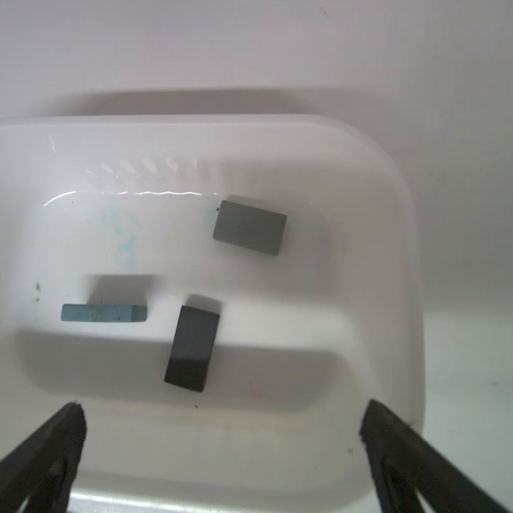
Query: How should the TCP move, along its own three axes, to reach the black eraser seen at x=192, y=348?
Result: Shift 1.9 centimeters to the left, 3.9 centimeters down and 7.1 centimeters forward.
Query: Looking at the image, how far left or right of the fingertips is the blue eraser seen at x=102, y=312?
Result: Estimate: 7.2 centimeters to the left.
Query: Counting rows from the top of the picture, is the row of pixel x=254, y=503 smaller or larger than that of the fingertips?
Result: The row number is larger for pixel x=254, y=503.
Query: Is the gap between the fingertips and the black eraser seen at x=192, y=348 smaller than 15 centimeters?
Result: Yes
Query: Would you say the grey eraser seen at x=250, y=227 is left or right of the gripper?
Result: The answer is right.
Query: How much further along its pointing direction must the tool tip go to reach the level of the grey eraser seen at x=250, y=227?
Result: It's 11.4 centimeters.
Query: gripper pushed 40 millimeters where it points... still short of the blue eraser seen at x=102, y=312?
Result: Yes
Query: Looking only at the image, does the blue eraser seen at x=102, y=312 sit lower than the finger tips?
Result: No.
